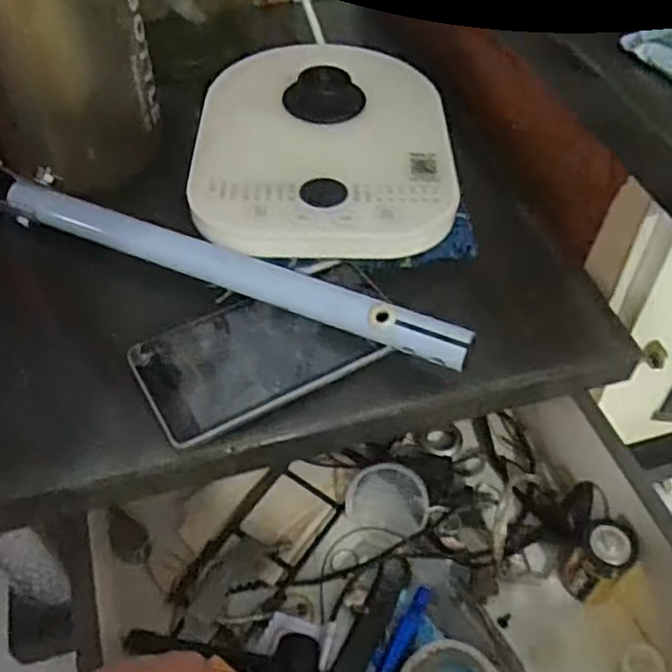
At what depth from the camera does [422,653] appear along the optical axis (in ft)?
1.302

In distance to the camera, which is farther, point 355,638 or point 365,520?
point 365,520

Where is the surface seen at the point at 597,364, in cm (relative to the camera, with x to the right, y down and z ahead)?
(15.2, 1.6, 40.8)

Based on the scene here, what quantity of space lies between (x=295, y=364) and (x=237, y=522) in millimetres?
147

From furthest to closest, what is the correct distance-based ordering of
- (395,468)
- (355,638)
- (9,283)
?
(9,283)
(395,468)
(355,638)

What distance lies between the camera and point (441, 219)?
16.27 inches

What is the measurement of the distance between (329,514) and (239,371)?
0.154 metres

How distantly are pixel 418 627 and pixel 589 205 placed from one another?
273 mm

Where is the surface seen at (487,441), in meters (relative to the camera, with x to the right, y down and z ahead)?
(0.109, 0.076, 0.507)

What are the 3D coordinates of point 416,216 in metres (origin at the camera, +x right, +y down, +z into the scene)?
(0.047, -0.070, 0.409)

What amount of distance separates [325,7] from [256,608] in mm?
518

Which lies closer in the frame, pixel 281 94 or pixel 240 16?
pixel 281 94

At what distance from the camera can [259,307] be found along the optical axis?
0.396 m

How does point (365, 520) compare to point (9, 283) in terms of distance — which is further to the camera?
point (9, 283)

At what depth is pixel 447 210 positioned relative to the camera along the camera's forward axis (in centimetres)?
41.4

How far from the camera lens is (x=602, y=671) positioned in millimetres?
413

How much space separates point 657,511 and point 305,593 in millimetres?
213

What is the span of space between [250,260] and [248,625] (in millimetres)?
218

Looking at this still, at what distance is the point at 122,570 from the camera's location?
434 mm

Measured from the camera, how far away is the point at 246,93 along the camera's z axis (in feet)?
1.587

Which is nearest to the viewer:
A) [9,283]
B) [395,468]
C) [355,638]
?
[355,638]

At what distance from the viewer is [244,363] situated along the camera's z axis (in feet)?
1.207

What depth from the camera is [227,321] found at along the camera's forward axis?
0.388m
